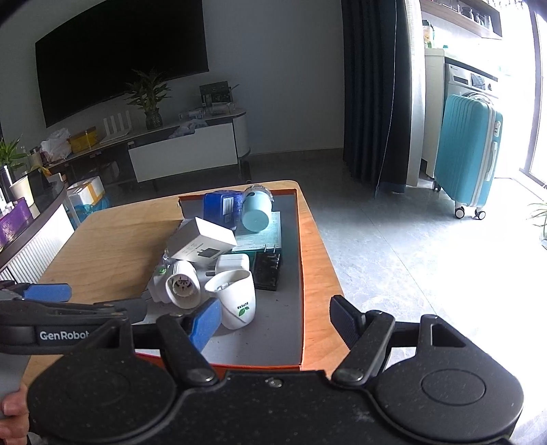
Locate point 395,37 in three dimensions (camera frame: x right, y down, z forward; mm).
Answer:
(527, -893, 758)

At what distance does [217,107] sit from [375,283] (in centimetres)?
122.3

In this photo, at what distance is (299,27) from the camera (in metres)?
1.164

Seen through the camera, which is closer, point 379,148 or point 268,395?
point 268,395

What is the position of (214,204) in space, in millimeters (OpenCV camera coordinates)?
(-88, -53, 360)

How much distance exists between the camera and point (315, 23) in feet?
3.760

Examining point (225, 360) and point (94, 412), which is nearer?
point (94, 412)

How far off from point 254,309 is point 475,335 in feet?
2.516

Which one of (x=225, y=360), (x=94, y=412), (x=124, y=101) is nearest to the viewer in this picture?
(x=94, y=412)

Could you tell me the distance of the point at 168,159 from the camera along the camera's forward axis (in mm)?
1199

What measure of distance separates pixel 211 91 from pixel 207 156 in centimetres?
49.5

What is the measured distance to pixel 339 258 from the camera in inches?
35.99

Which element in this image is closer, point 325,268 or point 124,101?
point 325,268

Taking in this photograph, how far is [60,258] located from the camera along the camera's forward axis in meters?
0.407

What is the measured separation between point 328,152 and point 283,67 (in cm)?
66.4

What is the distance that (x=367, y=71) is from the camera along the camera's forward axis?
1035 millimetres

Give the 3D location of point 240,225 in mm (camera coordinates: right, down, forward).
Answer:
(-52, -23, 380)

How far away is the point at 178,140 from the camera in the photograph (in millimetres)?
1146

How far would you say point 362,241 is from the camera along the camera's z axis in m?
0.981

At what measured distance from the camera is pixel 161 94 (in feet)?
4.125

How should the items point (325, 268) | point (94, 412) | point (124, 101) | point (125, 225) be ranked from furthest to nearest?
point (124, 101)
point (125, 225)
point (325, 268)
point (94, 412)

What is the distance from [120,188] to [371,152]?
1.594 meters

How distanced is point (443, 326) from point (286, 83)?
1672mm
